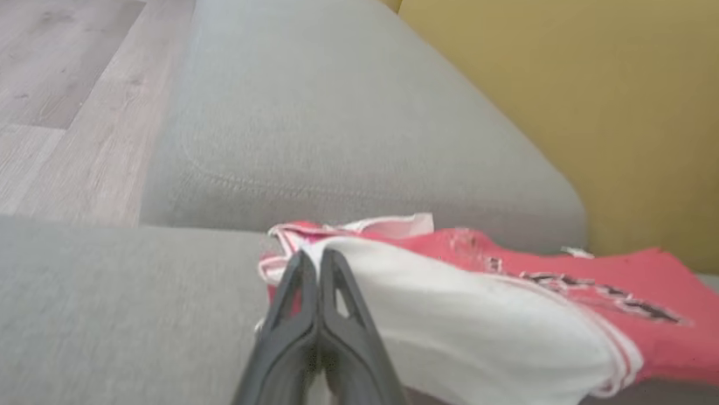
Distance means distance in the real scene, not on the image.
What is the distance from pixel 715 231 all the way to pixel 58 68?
60.04 inches

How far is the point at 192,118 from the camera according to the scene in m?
0.483

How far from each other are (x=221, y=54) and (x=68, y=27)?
4.032ft

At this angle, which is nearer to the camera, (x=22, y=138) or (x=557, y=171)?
(x=557, y=171)

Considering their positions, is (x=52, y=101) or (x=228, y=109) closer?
(x=228, y=109)

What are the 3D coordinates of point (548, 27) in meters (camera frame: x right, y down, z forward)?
(0.323, -0.300, 0.780)

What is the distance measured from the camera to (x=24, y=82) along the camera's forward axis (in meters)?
1.066

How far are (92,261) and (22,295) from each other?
0.044 metres

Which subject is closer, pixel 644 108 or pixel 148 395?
pixel 148 395

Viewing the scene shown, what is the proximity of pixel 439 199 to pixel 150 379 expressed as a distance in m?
0.369

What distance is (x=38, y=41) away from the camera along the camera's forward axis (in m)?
1.283

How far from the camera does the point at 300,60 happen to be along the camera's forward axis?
25.73 inches

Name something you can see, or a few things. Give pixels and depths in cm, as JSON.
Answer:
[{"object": "yellow backrest", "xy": [630, 67], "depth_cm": 62.2}]

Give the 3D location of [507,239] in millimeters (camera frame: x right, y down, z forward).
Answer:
(175, 45, 528)

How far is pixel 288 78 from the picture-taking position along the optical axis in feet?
1.931

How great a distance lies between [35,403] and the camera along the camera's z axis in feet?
0.547

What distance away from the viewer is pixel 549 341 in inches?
5.69

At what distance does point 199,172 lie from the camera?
0.423 m
